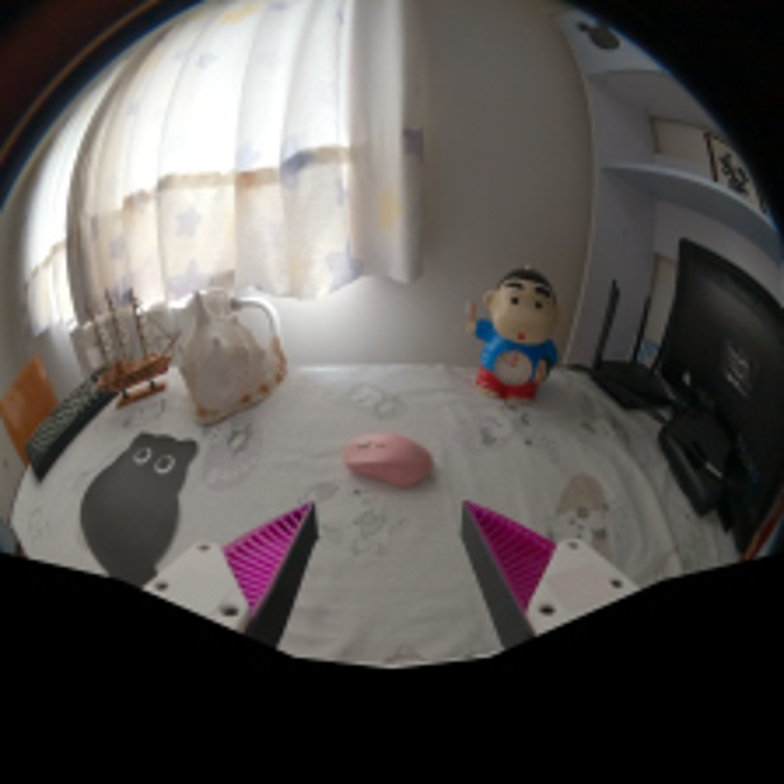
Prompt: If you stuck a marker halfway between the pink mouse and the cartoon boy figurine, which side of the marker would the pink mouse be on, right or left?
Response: left

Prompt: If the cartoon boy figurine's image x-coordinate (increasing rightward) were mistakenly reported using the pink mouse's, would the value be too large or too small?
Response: too small

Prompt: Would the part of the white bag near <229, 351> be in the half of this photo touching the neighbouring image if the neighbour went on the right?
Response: no

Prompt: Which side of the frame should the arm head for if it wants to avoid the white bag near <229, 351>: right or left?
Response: right

